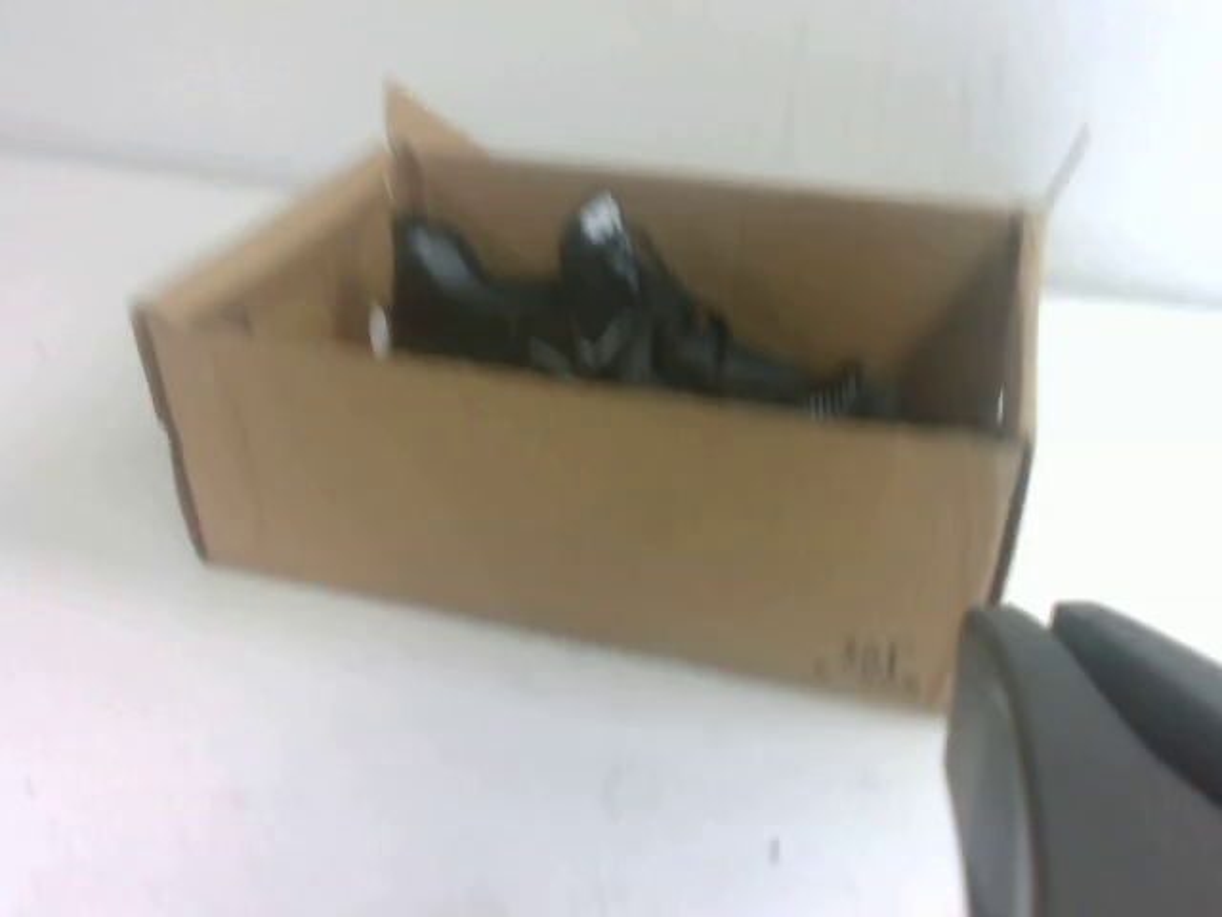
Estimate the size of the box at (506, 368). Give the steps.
Real span ~ 31.7 cm
Edge pixels: (144, 299), (1027, 468)
Apparent span = sqrt((1027 - 144)**2 + (468 - 299)**2) = 899 px
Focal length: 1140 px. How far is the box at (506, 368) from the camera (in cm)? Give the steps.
Distance = focal length * real span / apparent span = 1140 * 31.7 / 899 = 40.2 cm
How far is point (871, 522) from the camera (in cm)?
38.1
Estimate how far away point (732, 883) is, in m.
0.356
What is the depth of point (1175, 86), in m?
0.652
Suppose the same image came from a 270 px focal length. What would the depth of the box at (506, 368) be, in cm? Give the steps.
Distance = focal length * real span / apparent span = 270 * 31.7 / 899 = 9.5 cm
